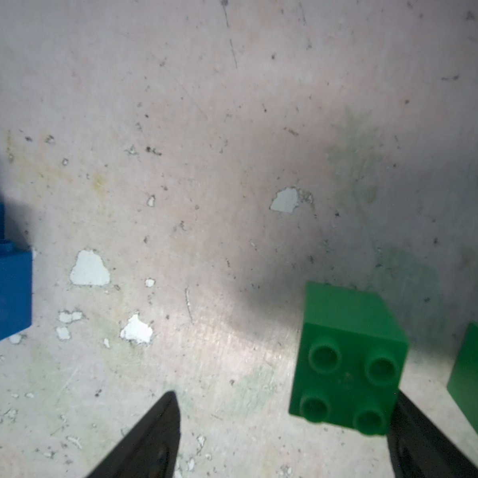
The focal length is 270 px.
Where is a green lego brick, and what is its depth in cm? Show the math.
Location: (355, 345)
Endpoints: (299, 351), (402, 369)
Size in the image = √((402 - 299)² + (369 - 351)²) = 105 px
True size ≈ 2.8 cm
Distance = focal length × true size / size in the image = 270 × 2.8 / 105 = 7.2 cm
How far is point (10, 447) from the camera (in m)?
0.158
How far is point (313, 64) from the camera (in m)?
0.103
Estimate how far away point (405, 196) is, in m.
0.107
